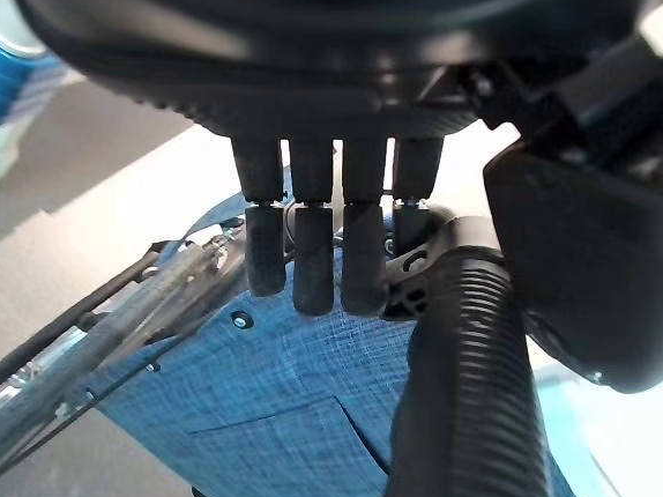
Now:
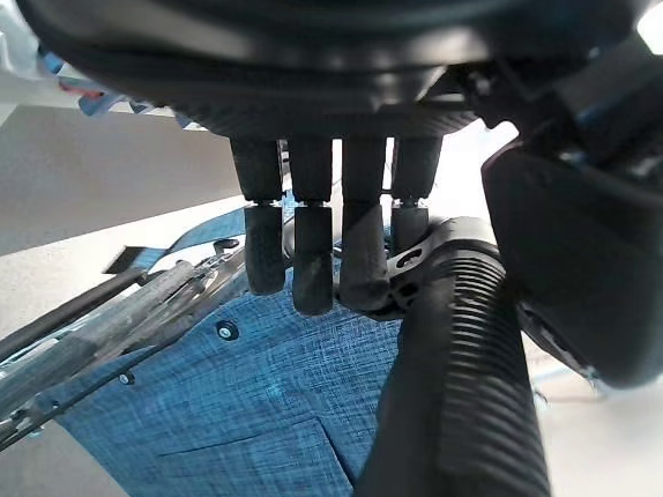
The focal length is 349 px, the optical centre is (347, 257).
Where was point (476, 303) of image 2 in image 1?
on the gripper
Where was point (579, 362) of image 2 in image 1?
on the gripper
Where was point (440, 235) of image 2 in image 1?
on the gripper
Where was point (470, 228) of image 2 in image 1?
on the gripper
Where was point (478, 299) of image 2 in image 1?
on the gripper
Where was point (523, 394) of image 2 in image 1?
on the gripper
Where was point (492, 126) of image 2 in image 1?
on the gripper
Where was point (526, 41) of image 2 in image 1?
on the gripper
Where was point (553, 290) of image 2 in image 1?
on the gripper
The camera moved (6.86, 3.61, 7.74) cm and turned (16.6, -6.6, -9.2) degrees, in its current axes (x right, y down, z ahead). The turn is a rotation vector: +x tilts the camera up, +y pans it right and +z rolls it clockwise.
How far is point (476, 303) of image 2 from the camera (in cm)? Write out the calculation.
Same point in image 1: it moves with the camera, so can't triangulate
Estimated depth ≈ 6.1 cm
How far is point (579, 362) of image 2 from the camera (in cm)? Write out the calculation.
Same point in image 1: it moves with the camera, so can't triangulate
Estimated depth ≈ 6.6 cm
